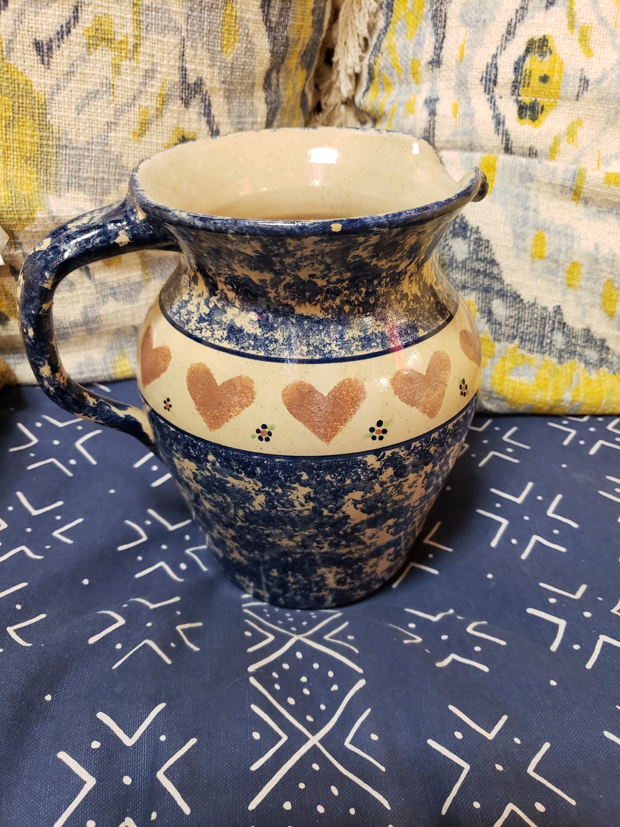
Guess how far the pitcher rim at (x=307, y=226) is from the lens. 361 mm
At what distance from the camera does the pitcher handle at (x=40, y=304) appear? 427 mm
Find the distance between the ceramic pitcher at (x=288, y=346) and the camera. 398 mm
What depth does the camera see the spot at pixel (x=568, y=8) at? 550 mm
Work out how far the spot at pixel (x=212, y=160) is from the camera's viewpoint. 477 mm
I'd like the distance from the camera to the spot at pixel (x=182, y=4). 547 mm
